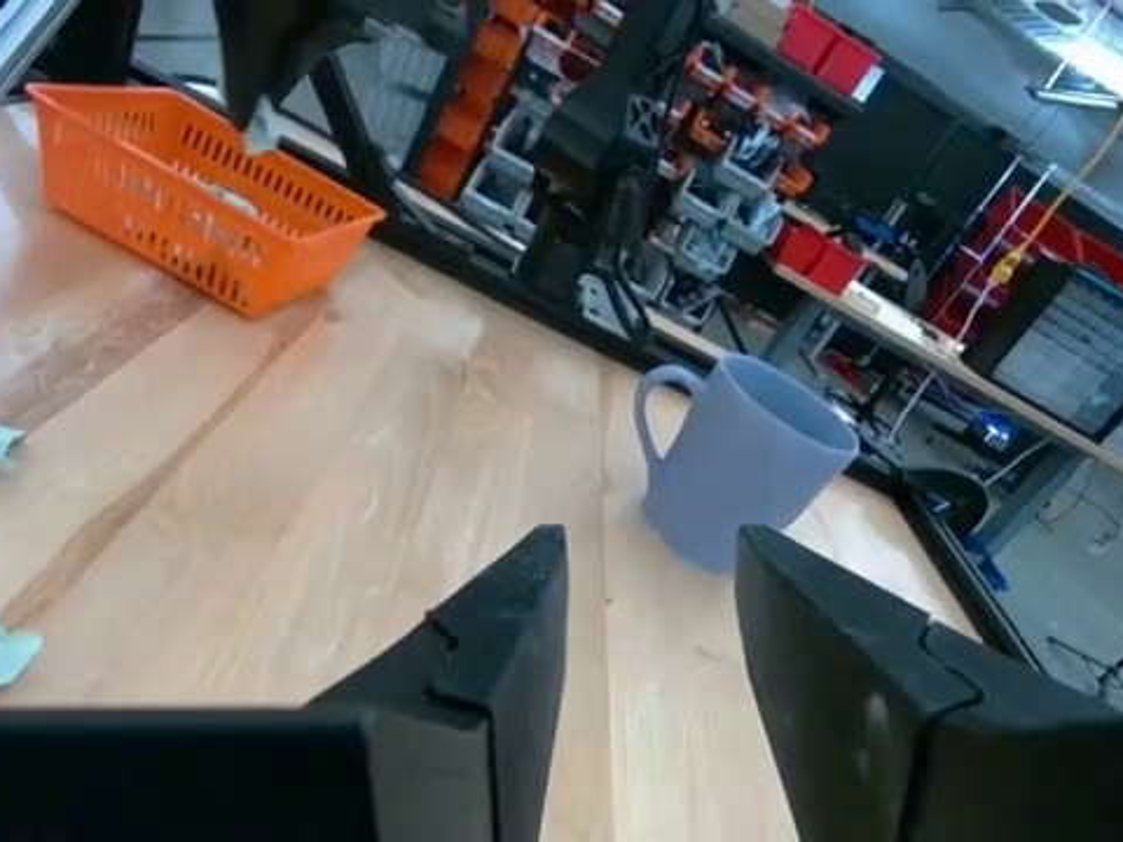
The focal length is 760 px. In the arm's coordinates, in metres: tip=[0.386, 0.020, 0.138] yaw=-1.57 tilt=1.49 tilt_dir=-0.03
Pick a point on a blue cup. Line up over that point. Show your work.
Blue cup: pixel (766, 443)
Spot straight below the gripper: below the image
Gap right in the image: about 0.121 m
Gap up in the image: about 0.245 m
Image right, in the arm's axes = (cos(yaw), sin(yaw)) = (cos(-1.57), sin(-1.57)) = (0.001, -1.000)
Image up, in the arm's axes = (-sin(yaw), cos(yaw)) = (1.000, 0.001)
Move = gap right * image right + gap up * image up = 0.121 * (0.001, -1.000) + 0.245 * (1.000, 0.001) = (0.245, -0.121) m
New position = tip + move = (0.386, 0.020) + (0.245, -0.121) = (0.631, -0.101) m
Length of the move = sqrt(0.245^2 + (-0.121)^2) = 0.273 m
Lined up before moving (within 0.02 m)? 0.273 >= 0.02, so no
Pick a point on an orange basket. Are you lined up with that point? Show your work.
Orange basket: pixel (235, 218)
Spot straight below the gripper: below the image
Gap right in the image: about -0.157 m
Gap up in the image: about 0.284 m
Image right, in the arm's axes = (cos(yaw), sin(yaw)) = (cos(-1.57), sin(-1.57)) = (0.001, -1.000)
Image up, in the arm's axes = (-sin(yaw), cos(yaw)) = (1.000, 0.001)
Move = gap right * image right + gap up * image up = -0.157 * (0.001, -1.000) + 0.284 * (1.000, 0.001) = (0.284, 0.157) m
New position = tip + move = (0.386, 0.020) + (0.284, 0.157) = (0.670, 0.177) m
Length of the move = sqrt(0.284^2 + 0.157^2) = 0.325 m
Lined up (within 0.02 m)? 0.325 >= 0.02, so no
